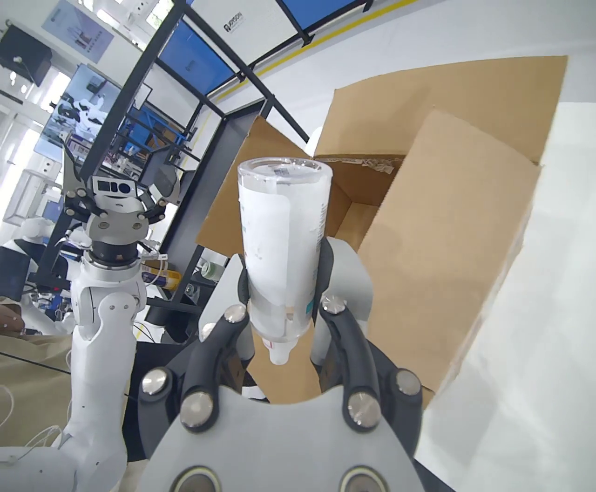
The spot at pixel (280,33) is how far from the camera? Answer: Approx. 2.32m
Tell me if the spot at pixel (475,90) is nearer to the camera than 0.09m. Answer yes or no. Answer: No
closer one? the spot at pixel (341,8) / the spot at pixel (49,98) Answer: The spot at pixel (341,8)
